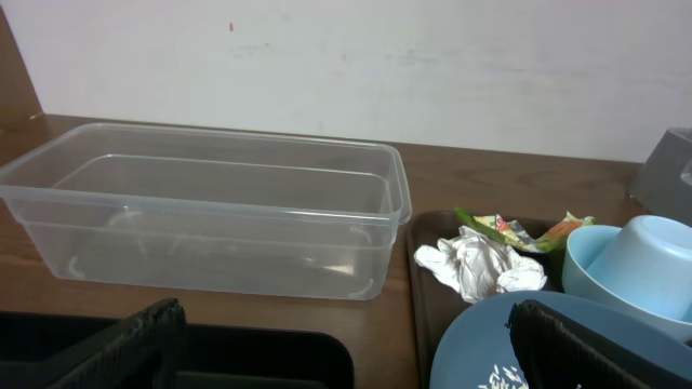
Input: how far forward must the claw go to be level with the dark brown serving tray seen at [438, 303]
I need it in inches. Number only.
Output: 6.6
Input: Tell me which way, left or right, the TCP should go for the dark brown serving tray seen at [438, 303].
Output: right
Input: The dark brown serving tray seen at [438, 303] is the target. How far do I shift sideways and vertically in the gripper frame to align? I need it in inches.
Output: 3.2 to the right, 5.9 down
